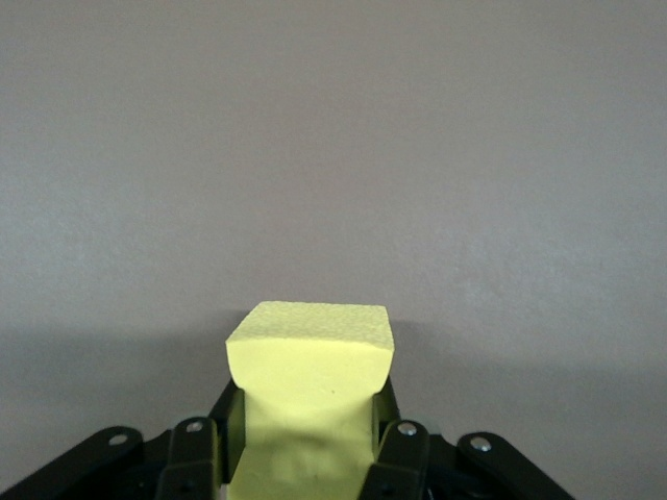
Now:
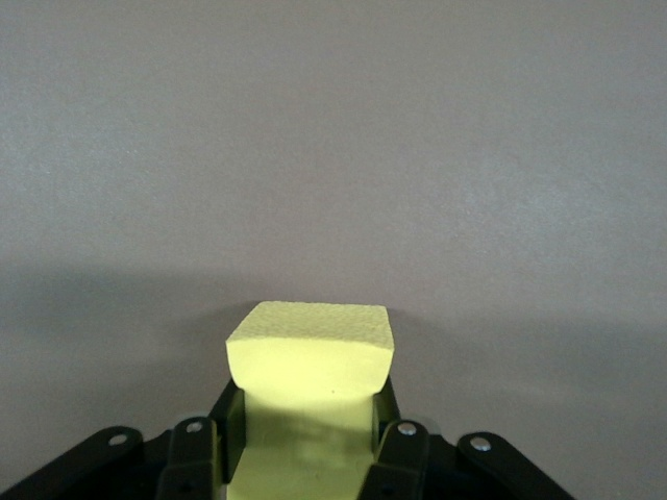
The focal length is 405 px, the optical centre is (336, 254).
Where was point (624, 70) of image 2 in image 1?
[574, 212]
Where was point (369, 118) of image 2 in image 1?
[369, 261]
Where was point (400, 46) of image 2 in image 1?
[391, 201]
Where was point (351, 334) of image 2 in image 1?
moved
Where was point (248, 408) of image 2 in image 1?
moved
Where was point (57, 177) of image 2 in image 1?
[105, 323]
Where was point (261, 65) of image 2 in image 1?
[277, 221]
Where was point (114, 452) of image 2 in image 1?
on the gripper
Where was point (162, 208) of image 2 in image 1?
[195, 346]
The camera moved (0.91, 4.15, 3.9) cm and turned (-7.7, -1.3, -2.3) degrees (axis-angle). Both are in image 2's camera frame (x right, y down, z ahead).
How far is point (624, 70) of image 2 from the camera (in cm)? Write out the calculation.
Match in image 1: (574, 212)
Lens distortion: small
With the camera's turn undone = (574, 212) rotated by (7.7, 1.3, 2.3) degrees = (595, 165)
Parallax in y = 165 - 70 = 95 px
Pixels from centre = 165 - 254 = -89 px
Depth = (focal length * move down - pixels from centre * move ahead) / parallax = (405 * 4.15 - (-89) * 3.9) / 95 = (1680.75 - (-347.1)) / 95 = 2027.85 / 95 = 21.3 cm
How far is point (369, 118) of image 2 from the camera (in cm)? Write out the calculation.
Match in image 1: (369, 261)
Lens distortion: small
With the camera's turn undone = (369, 261) rotated by (7.7, 1.3, 2.3) degrees = (379, 208)
Parallax in y = 208 - 118 = 90 px
Pixels from centre = 208 - 254 = -46 px
Depth = (focal length * move down - pixels from centre * move ahead) / parallax = (405 * 4.15 - (-46) * 3.9) / 90 = (1680.75 - (-179.4)) / 90 = 1860.15 / 90 = 20.7 cm
